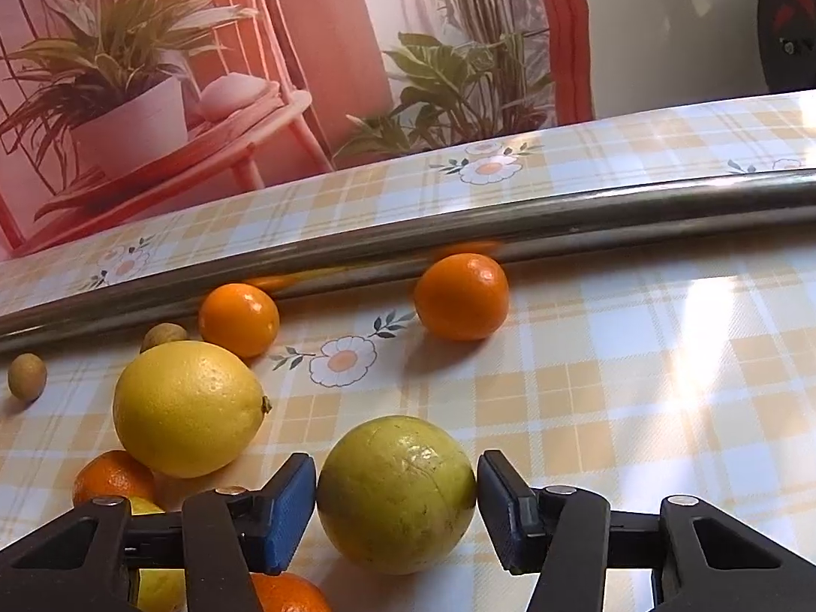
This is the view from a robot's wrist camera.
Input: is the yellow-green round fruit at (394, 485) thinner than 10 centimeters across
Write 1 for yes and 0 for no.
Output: 1
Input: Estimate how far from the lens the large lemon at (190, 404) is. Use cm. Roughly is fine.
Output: 19
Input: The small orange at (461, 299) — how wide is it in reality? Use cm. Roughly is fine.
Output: 4
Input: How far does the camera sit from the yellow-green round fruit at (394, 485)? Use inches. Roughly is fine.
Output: 5
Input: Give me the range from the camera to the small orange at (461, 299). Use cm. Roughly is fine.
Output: 22
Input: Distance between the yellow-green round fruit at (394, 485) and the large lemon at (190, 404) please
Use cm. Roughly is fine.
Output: 10
